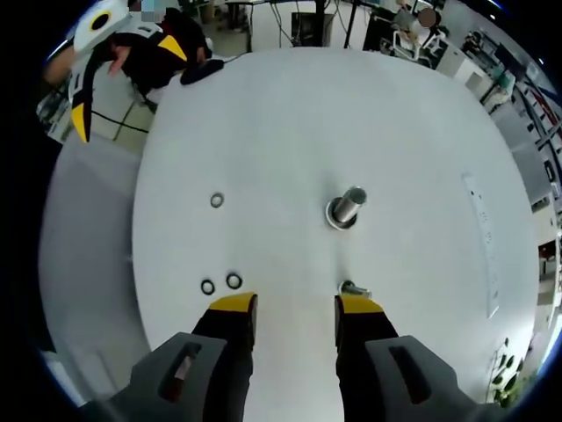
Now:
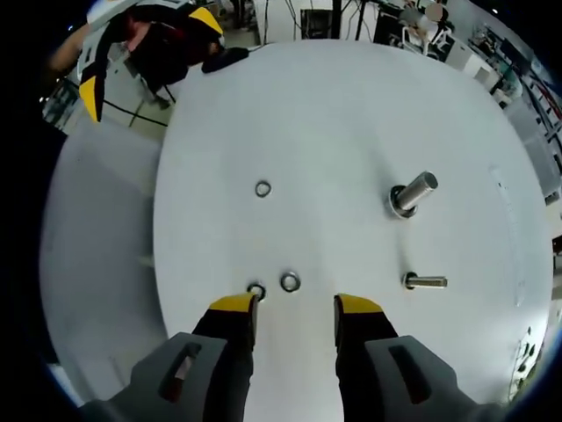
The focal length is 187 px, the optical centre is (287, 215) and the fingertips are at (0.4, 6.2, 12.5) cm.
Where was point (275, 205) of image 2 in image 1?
[225, 215]
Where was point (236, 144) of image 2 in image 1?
[200, 158]
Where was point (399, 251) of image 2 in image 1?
[337, 261]
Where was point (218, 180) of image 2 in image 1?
[182, 191]
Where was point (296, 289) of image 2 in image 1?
[239, 286]
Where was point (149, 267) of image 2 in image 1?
[129, 264]
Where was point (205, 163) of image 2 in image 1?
[175, 175]
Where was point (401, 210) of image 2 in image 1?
[339, 222]
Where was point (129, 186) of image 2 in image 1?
[115, 192]
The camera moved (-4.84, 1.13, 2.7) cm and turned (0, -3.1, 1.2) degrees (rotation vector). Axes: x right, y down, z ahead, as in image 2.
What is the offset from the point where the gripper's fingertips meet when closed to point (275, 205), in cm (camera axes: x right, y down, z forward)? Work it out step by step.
Same point in image 1: (225, 215)
Lens distortion: small
With the camera's turn undone = (225, 215) rotated by (0, 3.1, -1.2) degrees = (236, 216)
Disparity in x = 236 - 275 = -39 px
Pixels from centre = 236 - 287 = -51 px
Depth = (focal length · move right - pixels from centre · move ahead) / disparity = (187 · (-4.84) - (-51) · 2.7) / (-39) = (-905.08 - (-137.7)) / (-39) = -767.38 / (-39) = 19.7 cm
Right of the camera = (x - centre x) · depth / focal length = (275 - 287) · 19.7 / 187 = -1.3 cm
Down from the camera = (y - centre y) · depth / focal length = (205 - 215) · 19.7 / 187 = -1.1 cm
Offset = (right, down, depth) - fingertips = (-1.3, -1.1, 19.7) - (0.4, 6.2, 12.5) = (-1.7, -7.3, 7.2) cm
Between the fingers? no
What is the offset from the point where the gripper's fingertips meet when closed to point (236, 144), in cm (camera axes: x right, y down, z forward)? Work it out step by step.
Same point in image 1: (200, 158)
Lens distortion: too large to triangulate
Estimated depth ≈ 21.5 cm
Right of the camera ≈ -6.3 cm
Down from the camera ≈ -8.8 cm
Offset = (right, down, depth) - fingertips = (-6.3, -8.8, 21.5) - (0.4, 6.2, 12.5) = (-6.7, -15.0, 9.0) cm
Between the fingers? no
